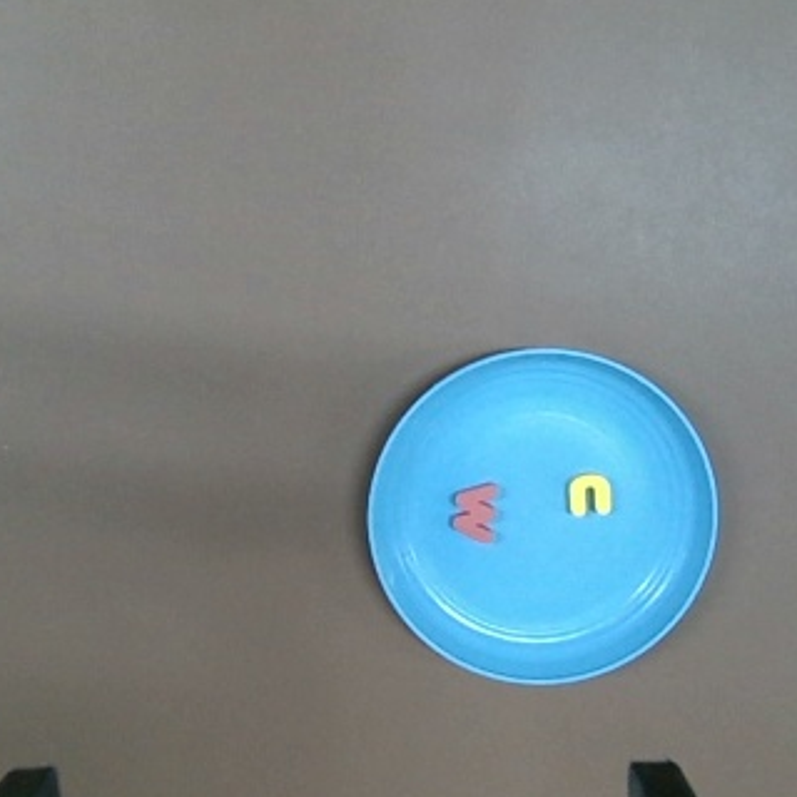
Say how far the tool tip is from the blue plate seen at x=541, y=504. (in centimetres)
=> Approximately 40.9 centimetres.
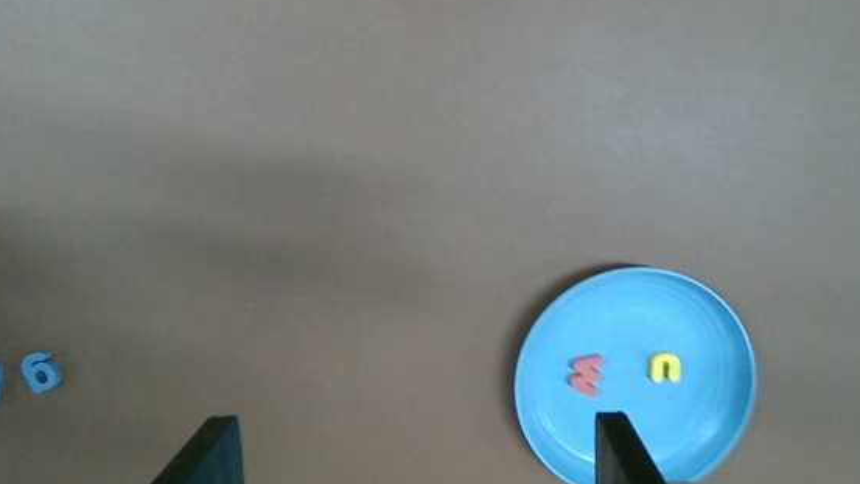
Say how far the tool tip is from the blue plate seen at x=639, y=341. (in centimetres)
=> Approximately 37.9 centimetres.
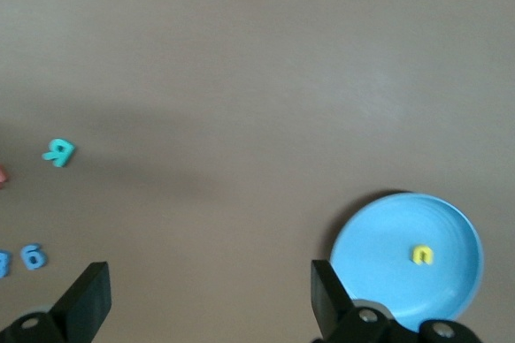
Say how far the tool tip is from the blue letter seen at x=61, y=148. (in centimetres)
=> Approximately 35.1 centimetres.
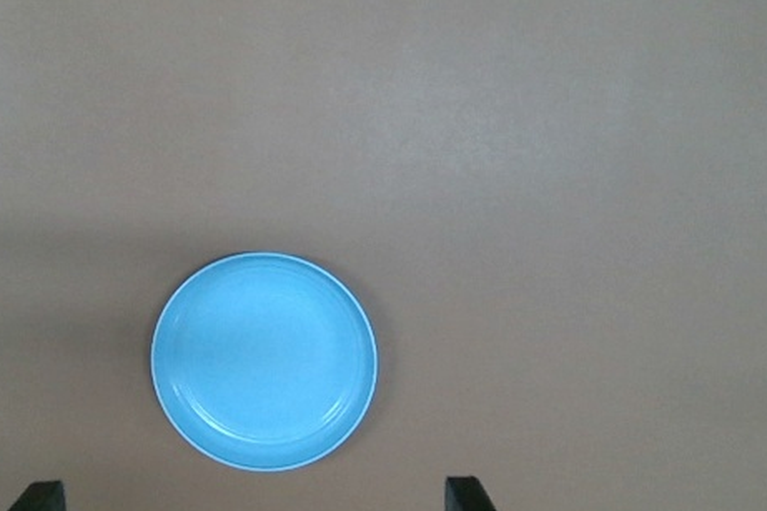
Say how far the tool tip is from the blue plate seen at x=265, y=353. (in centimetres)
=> Approximately 41.7 centimetres.
